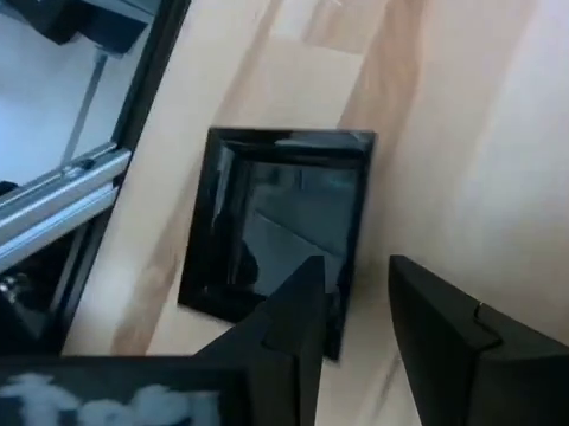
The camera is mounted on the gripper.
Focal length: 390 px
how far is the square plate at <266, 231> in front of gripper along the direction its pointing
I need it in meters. Around 0.023 metres
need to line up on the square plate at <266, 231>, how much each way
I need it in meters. Left: 0.031 metres, up: 0.004 metres
